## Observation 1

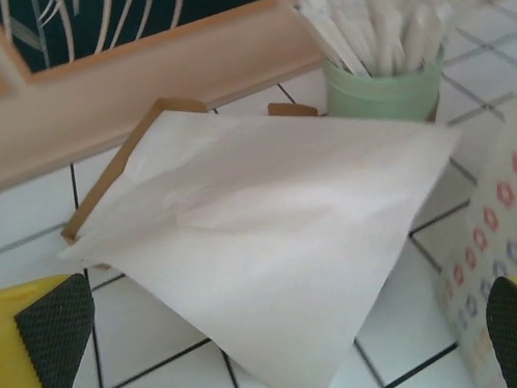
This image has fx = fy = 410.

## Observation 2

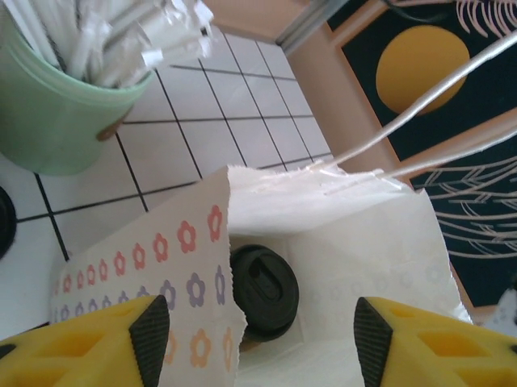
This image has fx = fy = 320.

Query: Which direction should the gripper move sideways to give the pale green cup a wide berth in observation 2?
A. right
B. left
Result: A
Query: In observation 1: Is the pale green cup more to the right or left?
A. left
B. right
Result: B
